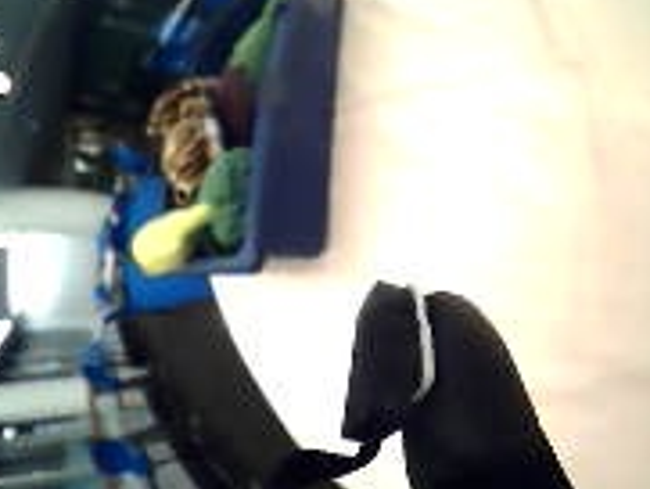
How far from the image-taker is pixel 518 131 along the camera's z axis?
0.175m

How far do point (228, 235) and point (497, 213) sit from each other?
215 mm

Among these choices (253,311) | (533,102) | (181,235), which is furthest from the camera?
(253,311)

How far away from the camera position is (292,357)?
0.947 ft

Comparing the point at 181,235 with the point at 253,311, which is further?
the point at 253,311

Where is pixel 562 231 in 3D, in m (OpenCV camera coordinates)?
(0.160, -0.012, 0.154)

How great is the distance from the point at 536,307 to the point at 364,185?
17.2 cm

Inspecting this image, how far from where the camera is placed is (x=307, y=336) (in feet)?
0.917

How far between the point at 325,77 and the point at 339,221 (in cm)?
15.4

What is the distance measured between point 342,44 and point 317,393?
0.388m

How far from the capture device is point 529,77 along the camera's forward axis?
16.8cm

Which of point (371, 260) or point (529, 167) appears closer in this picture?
point (529, 167)

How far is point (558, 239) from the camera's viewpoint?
15.6cm

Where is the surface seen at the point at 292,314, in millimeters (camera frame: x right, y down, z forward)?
(-35, 76, 294)

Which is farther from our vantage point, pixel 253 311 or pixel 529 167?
pixel 253 311

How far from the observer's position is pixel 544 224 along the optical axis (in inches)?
6.40

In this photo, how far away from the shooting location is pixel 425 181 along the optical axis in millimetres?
220

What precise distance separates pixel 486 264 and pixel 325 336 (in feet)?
0.529

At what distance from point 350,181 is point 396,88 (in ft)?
0.327

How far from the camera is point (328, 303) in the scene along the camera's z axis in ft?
0.873

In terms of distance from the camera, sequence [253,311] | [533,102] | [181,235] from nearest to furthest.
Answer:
[533,102] < [181,235] < [253,311]

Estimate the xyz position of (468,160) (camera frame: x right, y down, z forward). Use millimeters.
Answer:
(110, -66, 198)

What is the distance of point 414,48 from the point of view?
0.230 meters
